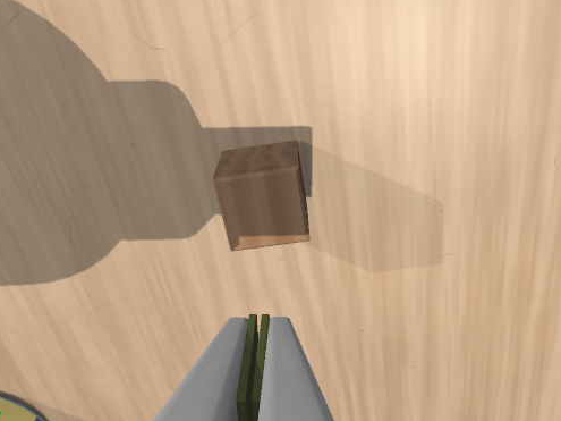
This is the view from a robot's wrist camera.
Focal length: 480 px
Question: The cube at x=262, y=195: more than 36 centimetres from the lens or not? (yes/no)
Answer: No

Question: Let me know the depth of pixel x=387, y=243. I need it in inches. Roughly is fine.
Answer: Looks like 7 inches.

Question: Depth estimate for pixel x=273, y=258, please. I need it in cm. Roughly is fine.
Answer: 19 centimetres.

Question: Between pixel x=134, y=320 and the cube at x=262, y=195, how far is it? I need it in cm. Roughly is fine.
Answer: I'd say 10 centimetres.

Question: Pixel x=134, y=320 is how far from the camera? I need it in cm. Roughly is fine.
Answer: I'd estimate 21 centimetres.

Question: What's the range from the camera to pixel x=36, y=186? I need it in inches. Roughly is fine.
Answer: Roughly 7 inches.

